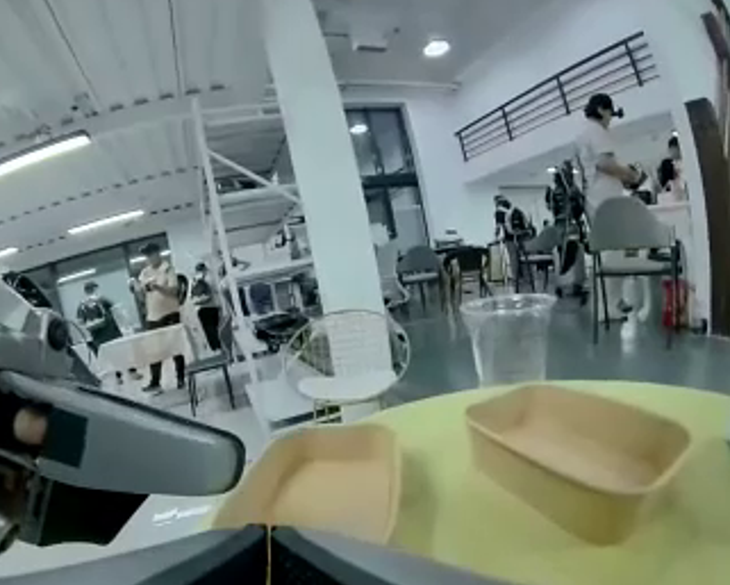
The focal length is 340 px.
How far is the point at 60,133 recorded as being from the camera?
90.84 inches

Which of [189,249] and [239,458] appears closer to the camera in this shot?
[239,458]

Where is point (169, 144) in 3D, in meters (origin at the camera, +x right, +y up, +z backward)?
(-2.167, 1.836, -3.544)

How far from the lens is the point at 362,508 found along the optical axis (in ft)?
0.78

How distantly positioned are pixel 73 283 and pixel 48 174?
1.93 meters

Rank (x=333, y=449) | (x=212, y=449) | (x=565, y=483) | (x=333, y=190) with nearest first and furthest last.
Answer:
(x=212, y=449) < (x=565, y=483) < (x=333, y=449) < (x=333, y=190)

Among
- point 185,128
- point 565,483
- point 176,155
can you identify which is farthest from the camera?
point 176,155

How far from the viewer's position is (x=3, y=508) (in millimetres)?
71

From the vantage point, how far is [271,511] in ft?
0.79

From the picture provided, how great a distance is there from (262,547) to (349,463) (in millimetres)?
232

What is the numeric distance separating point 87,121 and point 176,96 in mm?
857

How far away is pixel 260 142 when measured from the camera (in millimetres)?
2129

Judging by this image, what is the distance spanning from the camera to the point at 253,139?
206.6 centimetres

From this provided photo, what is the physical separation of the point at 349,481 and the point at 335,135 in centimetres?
171.6

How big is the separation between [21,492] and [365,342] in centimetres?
166.6

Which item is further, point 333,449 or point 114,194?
point 114,194

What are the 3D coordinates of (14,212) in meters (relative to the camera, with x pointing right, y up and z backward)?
(-4.605, 1.373, -3.203)

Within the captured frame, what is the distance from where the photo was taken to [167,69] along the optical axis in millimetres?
2356

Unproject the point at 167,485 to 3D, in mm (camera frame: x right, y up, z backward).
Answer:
(-71, -71, -100)

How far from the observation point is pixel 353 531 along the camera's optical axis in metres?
0.21

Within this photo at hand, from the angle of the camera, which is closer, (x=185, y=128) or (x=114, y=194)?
(x=185, y=128)

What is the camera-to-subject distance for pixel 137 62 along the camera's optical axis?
2111 millimetres

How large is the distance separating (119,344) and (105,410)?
3.29 m
